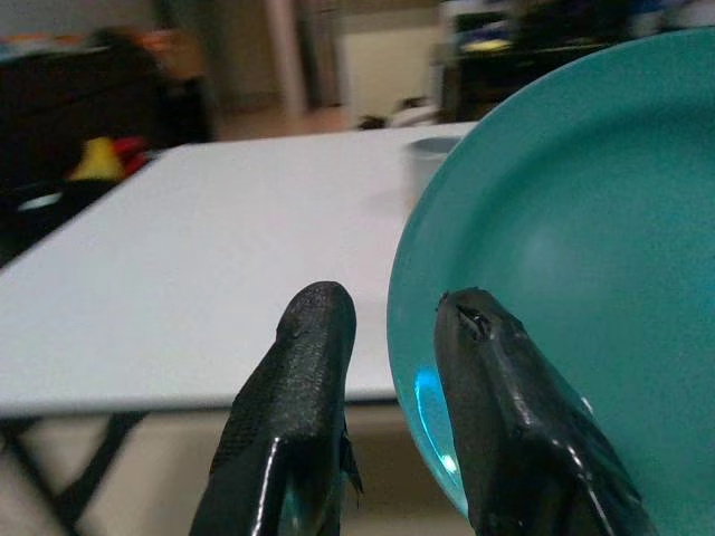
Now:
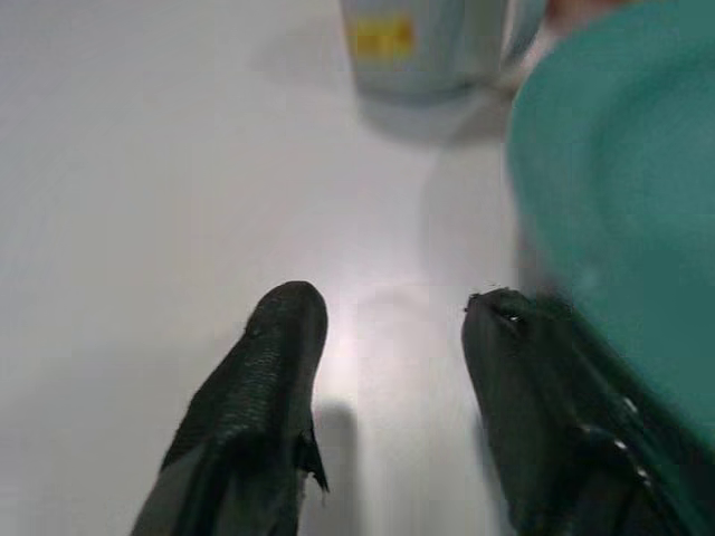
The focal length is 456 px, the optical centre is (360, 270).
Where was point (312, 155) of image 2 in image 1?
[357, 231]
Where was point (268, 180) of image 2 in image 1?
[338, 237]
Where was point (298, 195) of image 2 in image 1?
[350, 243]
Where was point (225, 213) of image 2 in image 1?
[320, 246]
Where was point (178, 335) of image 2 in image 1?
[300, 277]
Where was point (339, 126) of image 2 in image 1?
[370, 223]
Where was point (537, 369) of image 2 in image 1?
on the gripper
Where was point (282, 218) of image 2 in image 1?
[342, 249]
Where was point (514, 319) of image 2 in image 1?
on the gripper
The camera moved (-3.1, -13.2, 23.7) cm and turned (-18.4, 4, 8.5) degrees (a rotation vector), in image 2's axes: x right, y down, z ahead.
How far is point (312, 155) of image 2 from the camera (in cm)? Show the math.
Same point in image 1: (357, 231)
Lens distortion: small
Corrected for the turn = (357, 231) rotated by (18.4, -4, -8.5) degrees = (306, 77)
Disparity in y = 77 - 155 = -78 px
Pixels from centre = 77 - 270 = -193 px
Depth = (focal length * move down - pixels from centre * move ahead) / disparity = (456 * (-13.2) - (-193) * 23.7) / (-78) = (-6019.2 - (-4574.1)) / (-78) = -1445.1 / (-78) = 18.5 cm
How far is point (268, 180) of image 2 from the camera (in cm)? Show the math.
Same point in image 1: (338, 237)
Lens distortion: small
Corrected for the turn = (338, 237) rotated by (18.4, -4, -8.5) degrees = (286, 87)
Disparity in y = 87 - 180 = -93 px
Pixels from centre = 87 - 270 = -183 px
Depth = (focal length * move down - pixels from centre * move ahead) / disparity = (456 * (-13.2) - (-183) * 23.7) / (-93) = (-6019.2 - (-4337.1)) / (-93) = -1682.1 / (-93) = 18.1 cm
